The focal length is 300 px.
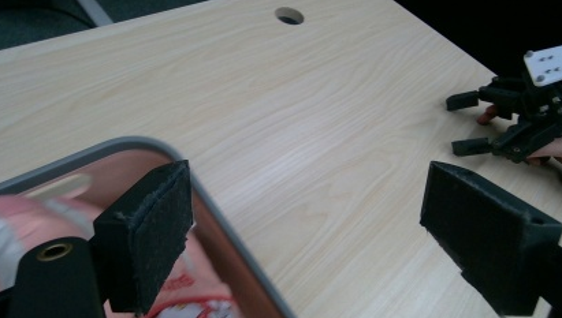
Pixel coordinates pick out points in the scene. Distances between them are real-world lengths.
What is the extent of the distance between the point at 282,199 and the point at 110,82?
23.7 cm

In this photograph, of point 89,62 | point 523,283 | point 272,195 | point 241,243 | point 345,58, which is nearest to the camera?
point 523,283

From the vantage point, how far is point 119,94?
33.0 centimetres

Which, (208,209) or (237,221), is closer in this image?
(208,209)

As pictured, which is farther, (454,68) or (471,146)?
(454,68)

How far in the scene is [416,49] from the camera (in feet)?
1.682

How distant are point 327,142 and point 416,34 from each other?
338mm

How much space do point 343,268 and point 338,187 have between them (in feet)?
0.281

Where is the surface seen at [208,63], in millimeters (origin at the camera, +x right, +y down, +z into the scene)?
(-94, -125, 386)

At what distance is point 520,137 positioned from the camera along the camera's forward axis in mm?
347

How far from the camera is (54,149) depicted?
0.924 feet

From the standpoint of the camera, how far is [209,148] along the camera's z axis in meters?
0.319

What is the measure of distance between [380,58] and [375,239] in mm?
310

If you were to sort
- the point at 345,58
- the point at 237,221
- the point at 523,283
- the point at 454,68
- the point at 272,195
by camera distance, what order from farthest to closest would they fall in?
the point at 454,68, the point at 345,58, the point at 272,195, the point at 237,221, the point at 523,283

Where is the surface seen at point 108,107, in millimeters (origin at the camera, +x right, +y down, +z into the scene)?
(-186, -56, 319)

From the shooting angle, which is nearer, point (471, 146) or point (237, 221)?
point (237, 221)

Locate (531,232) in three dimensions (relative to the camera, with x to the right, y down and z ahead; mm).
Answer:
(53, 16, 62)

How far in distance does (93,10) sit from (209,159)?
1431 millimetres

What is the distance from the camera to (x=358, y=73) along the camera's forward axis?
1.458ft

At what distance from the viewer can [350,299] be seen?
0.266 m

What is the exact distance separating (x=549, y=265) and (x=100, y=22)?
63.72 inches

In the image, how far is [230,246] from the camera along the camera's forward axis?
0.191 metres

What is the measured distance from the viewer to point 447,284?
292mm
